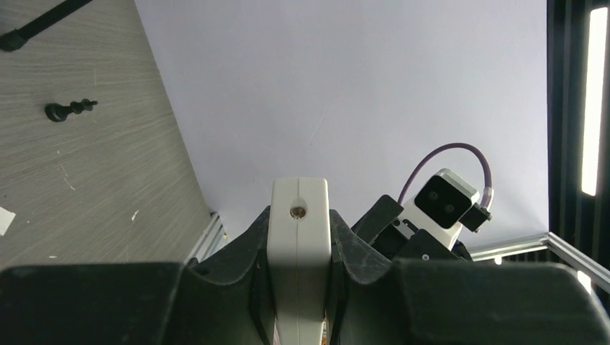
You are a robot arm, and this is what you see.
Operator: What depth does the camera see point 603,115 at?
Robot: 195.8 centimetres
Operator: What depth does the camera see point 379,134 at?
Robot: 81.7 centimetres
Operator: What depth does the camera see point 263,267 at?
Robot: 9.3 centimetres
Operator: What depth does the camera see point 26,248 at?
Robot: 34.4 centimetres
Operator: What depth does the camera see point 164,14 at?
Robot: 71.9 centimetres
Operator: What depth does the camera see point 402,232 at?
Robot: 28.5 centimetres
